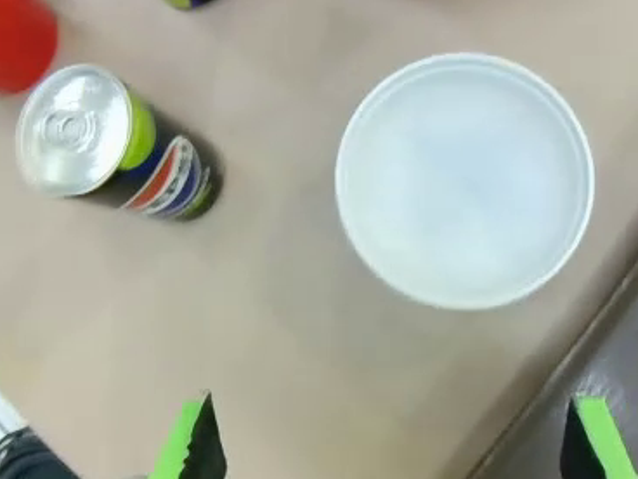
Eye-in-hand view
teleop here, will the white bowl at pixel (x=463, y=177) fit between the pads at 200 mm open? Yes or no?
yes

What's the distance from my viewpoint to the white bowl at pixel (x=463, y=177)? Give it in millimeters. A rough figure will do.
313 mm

